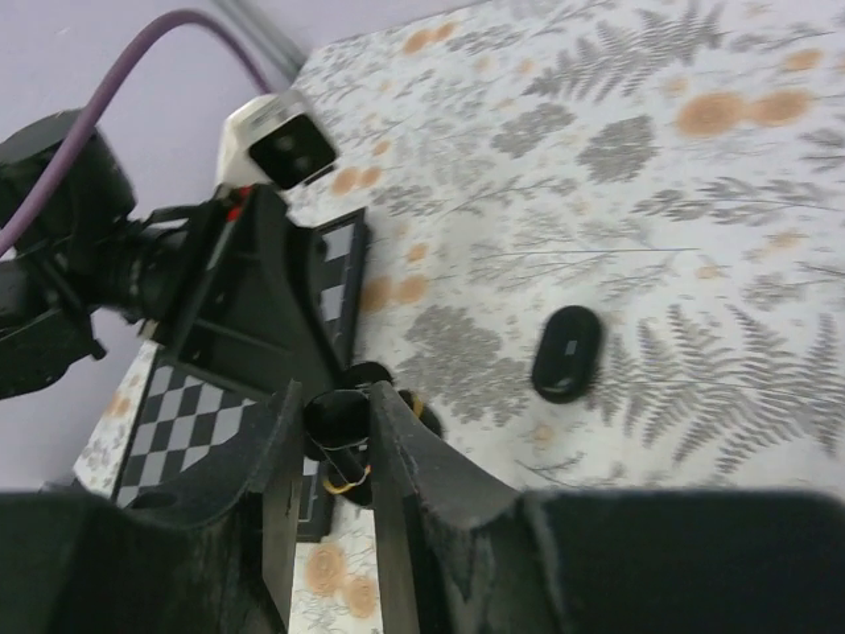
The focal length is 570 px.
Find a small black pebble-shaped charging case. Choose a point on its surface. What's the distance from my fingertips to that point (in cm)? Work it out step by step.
Where the fingertips would meet: pixel (336, 394), depth ~ 14.9 cm
Small black pebble-shaped charging case: pixel (565, 363), depth ~ 35.7 cm
Ahead = object depth - fingertip depth = 35.7 - 14.9 = 20.8 cm
Right of the fingertips ~ 14.3 cm
Down from the fingertips ~ 0.7 cm
Straight-line distance = sqrt(ahead**2 + right**2 + down**2) = sqrt(20.8**2 + 14.3**2 + 0.7**2) = 25.3 cm
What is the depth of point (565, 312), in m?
0.375
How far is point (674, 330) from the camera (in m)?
0.345
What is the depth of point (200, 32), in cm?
80.9
